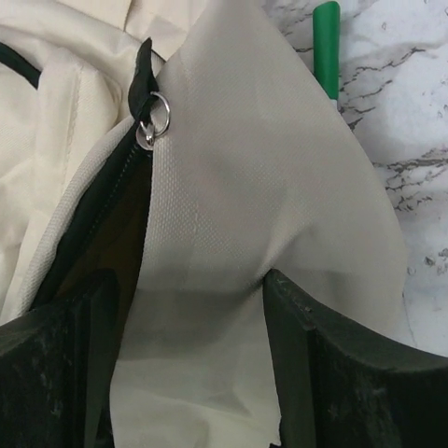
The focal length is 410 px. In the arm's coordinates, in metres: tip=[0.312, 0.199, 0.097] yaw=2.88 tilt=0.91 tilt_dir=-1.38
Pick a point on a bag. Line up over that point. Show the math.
Bag: pixel (18, 177)
Spot straight below the gripper: (188, 277)
Error right in the picture ≈ -0.129 m
Error up in the picture ≈ 0.040 m
Picture right, in the arm's axes = (cos(yaw), sin(yaw)) = (cos(2.88), sin(2.88)) = (-0.966, 0.259)
Picture up, in the arm's axes = (-sin(yaw), cos(yaw)) = (-0.259, -0.966)
Move = error right * picture right + error up * picture up = -0.129 * (-0.966, 0.259) + 0.040 * (-0.259, -0.966) = (0.114, -0.072) m
New position = tip + move = (0.312, 0.199) + (0.114, -0.072) = (0.426, 0.127) m
Length of the move = sqrt(0.114^2 + (-0.072)^2) = 0.135 m
Lined up before the move (within 0.02 m)? 0.135 >= 0.02, so no
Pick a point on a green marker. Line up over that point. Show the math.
Green marker: pixel (323, 65)
Spot straight below the gripper: (188, 277)
Error right in the picture ≈ 0.031 m
Error up in the picture ≈ 0.088 m
Picture right, in the arm's axes = (cos(yaw), sin(yaw)) = (cos(2.88), sin(2.88)) = (-0.966, 0.259)
Picture up, in the arm's axes = (-sin(yaw), cos(yaw)) = (-0.259, -0.966)
Move = error right * picture right + error up * picture up = 0.031 * (-0.966, 0.259) + 0.088 * (-0.259, -0.966) = (-0.053, -0.077) m
New position = tip + move = (0.312, 0.199) + (-0.053, -0.077) = (0.259, 0.122) m
Length of the move = sqrt((-0.053)^2 + (-0.077)^2) = 0.093 m
Lined up before the move (within 0.02 m)? 0.093 >= 0.02, so no
